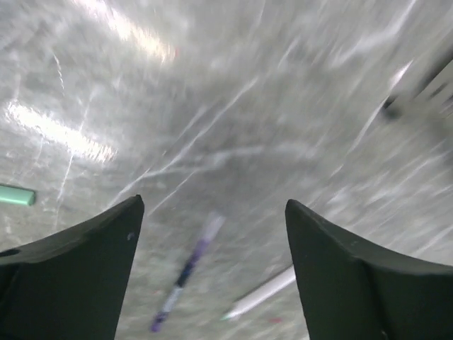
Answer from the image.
<question>What's the distance to the purple pen located at [214, 221] from the camera position? Report lengths in centimeters.</question>
<answer>26.3 cm</answer>
<question>How far forward until the jaws are level with the white pen located at [287, 276]? Report lengths in centimeters.</question>
<answer>2.0 cm</answer>
<question>Is the gripper currently to the right of the white pen located at [287, 276], so that it must move left?</question>
<answer>no</answer>
